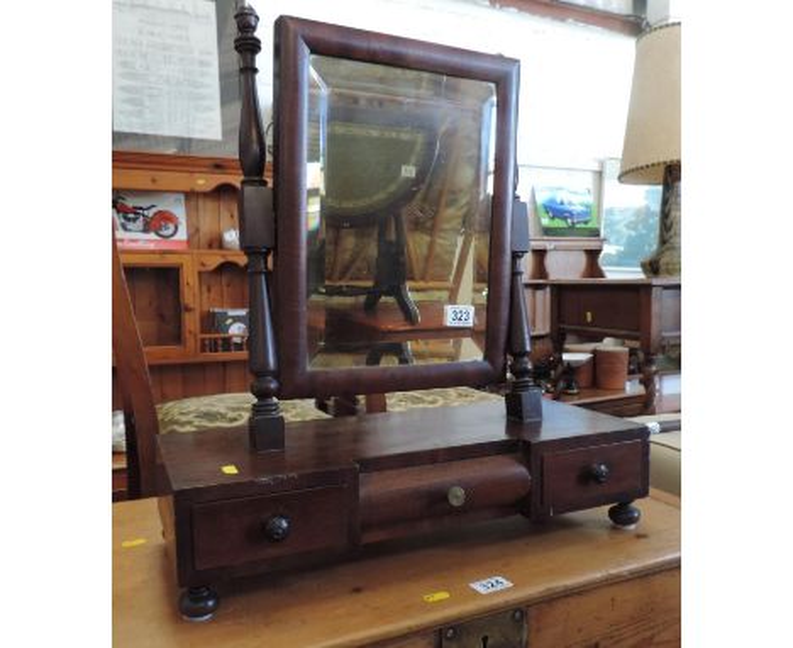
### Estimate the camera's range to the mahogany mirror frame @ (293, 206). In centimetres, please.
95.1 cm.

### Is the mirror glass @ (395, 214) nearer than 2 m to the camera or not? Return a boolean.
True

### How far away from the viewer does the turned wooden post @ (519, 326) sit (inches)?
42.4 in.

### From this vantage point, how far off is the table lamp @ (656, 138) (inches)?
86.1 in.

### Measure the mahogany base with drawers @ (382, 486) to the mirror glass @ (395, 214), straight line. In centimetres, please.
30.0 cm.

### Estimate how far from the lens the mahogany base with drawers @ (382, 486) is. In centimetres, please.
93.3 cm.

